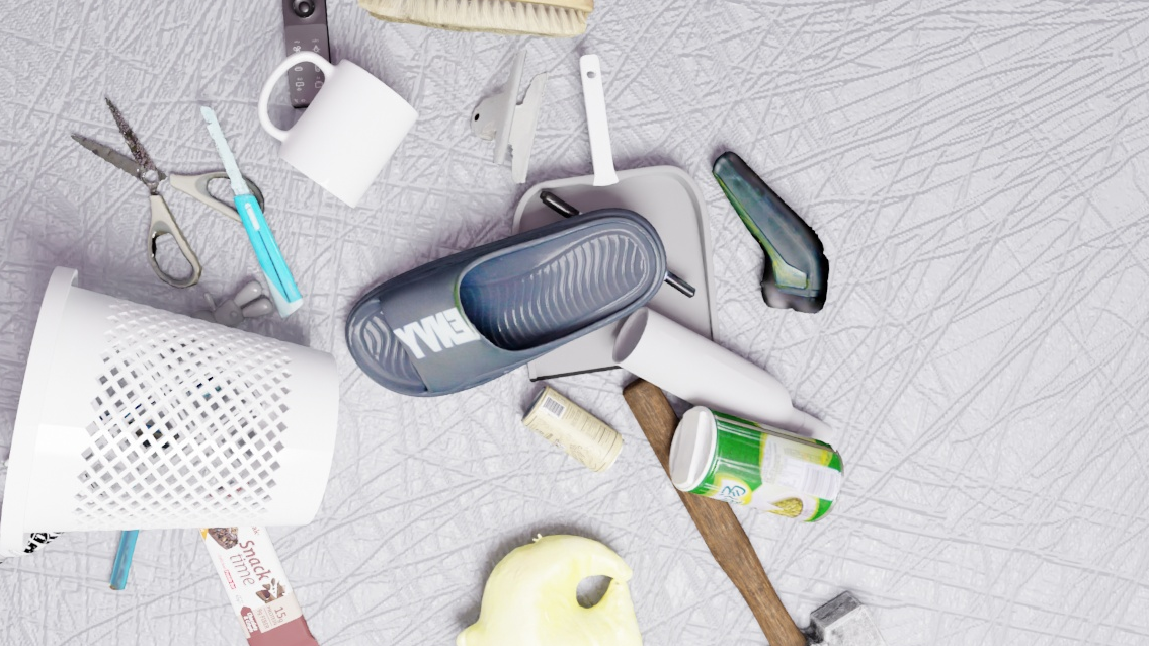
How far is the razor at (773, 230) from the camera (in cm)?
76.7
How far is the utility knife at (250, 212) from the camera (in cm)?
75.2
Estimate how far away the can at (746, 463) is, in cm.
73.0
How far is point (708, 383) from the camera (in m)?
0.735
